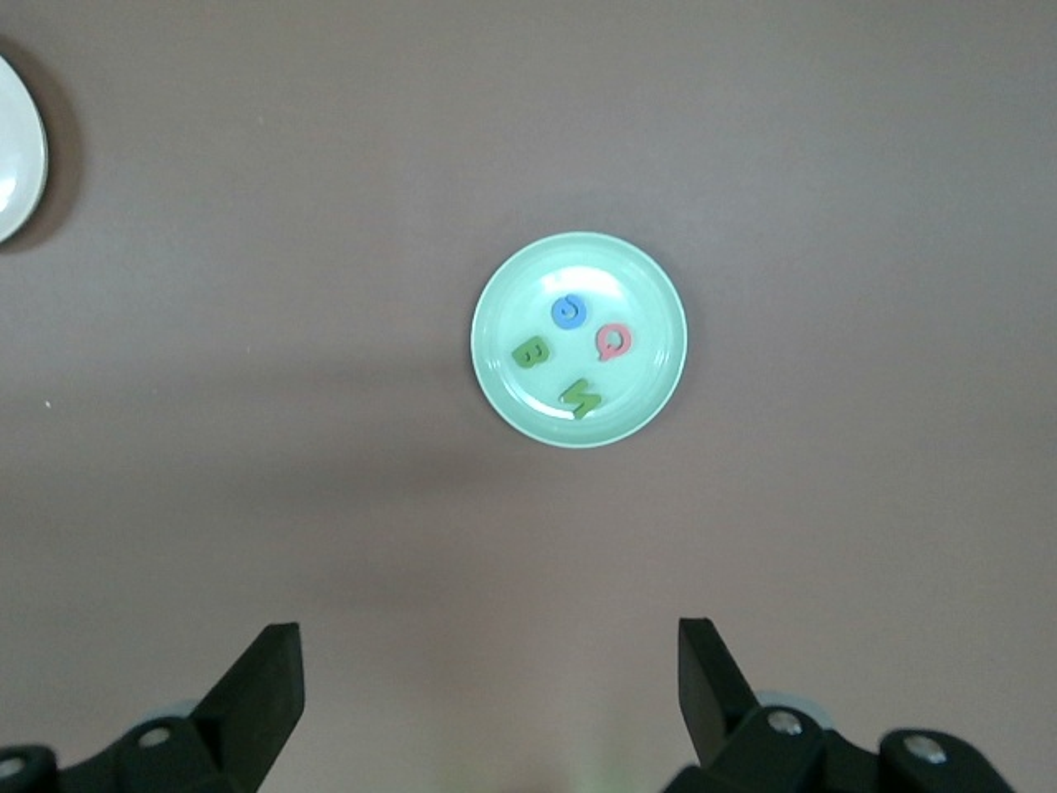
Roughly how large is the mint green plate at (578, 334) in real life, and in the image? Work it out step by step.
Physical size ~ 19.8 cm
Edge pixels: (471, 340), (686, 340)
Size in the image = 686 - 471 = 215 px
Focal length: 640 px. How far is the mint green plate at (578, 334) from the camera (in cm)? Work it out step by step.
Distance from the camera = focal length * physical size / size in the image = 640 * 19.8 / 215 = 58.9 cm
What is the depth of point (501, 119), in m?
0.577
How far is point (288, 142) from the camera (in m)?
0.584
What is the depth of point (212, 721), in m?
0.113
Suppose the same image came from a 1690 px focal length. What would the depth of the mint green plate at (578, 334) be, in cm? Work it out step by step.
Distance from the camera = focal length * physical size / size in the image = 1690 * 19.8 / 215 = 155.6 cm
